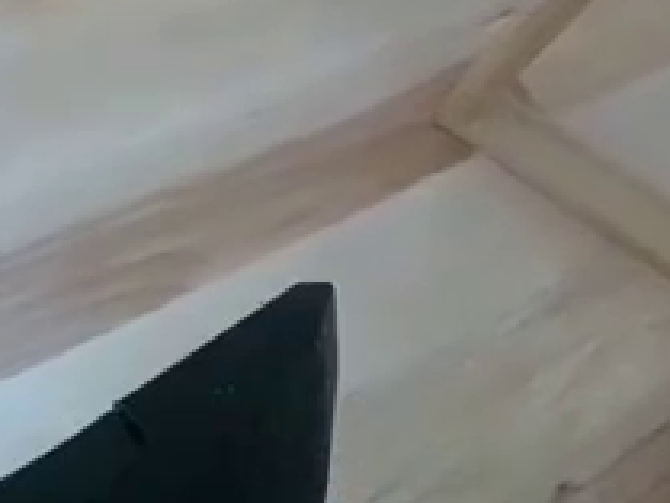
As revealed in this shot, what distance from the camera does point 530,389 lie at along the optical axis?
0.31 meters

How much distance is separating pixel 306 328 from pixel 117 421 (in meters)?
0.02

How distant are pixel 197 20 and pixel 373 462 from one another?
0.14m

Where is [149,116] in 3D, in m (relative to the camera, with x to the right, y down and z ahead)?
(-0.052, -0.039, 0.298)

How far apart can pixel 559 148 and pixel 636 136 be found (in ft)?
0.12

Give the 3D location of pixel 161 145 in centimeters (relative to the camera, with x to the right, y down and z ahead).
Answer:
(-4.8, -3.0, 29.7)

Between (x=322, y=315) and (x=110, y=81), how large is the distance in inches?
8.41

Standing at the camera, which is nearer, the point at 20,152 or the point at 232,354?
the point at 232,354

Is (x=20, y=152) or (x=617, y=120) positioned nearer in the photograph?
(x=20, y=152)

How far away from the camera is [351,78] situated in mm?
322

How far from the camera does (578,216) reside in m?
0.33

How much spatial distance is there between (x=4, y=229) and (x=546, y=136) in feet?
0.55

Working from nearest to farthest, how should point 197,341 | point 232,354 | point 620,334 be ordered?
1. point 232,354
2. point 197,341
3. point 620,334

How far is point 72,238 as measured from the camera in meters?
0.28

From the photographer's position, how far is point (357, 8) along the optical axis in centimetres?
33.2

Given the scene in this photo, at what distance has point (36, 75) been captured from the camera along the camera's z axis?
29.2 centimetres

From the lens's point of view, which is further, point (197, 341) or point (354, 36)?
point (354, 36)

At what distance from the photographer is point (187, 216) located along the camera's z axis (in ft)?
0.96

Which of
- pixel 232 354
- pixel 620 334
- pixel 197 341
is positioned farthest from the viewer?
pixel 620 334

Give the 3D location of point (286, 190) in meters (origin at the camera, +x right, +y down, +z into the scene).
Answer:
(-0.013, -0.018, 0.304)

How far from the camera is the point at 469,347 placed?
12.02 inches

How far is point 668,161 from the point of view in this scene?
352 mm
